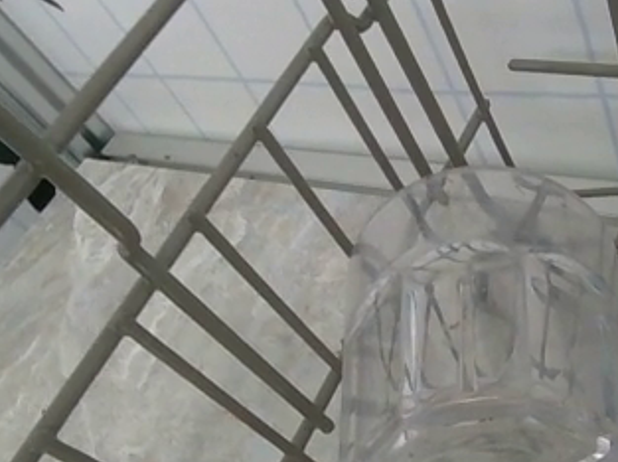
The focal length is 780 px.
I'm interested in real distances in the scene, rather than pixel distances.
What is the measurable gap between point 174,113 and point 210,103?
0.145ft

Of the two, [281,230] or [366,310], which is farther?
[281,230]

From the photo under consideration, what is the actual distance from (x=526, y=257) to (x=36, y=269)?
40.2 centimetres

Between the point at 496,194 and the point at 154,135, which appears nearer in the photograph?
the point at 496,194

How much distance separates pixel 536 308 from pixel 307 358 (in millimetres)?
204

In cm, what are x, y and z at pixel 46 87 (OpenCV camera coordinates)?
(-18.2, -10.1, 58.2)

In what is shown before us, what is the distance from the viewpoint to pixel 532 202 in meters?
0.201

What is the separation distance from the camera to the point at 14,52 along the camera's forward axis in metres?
0.561

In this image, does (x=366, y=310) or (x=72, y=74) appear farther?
(x=72, y=74)

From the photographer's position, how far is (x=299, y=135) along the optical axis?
0.488 m

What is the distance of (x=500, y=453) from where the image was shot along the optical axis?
15.5 centimetres

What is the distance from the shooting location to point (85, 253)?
0.505m

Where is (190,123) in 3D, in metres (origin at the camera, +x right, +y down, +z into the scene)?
(-0.079, -0.074, 0.552)

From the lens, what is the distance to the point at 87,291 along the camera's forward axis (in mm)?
480

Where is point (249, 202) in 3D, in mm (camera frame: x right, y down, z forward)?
(-33, -16, 460)

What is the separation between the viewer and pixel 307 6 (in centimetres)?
38.9

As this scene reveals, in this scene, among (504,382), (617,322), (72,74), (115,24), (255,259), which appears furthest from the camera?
(72,74)

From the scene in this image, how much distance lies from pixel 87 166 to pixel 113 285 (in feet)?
0.429

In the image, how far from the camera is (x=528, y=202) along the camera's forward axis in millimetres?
201

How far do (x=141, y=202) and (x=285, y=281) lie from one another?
0.147 meters

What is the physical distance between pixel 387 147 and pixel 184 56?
13.7 cm

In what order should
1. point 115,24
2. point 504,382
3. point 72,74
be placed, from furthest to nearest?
1. point 72,74
2. point 115,24
3. point 504,382

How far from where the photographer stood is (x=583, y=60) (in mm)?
321
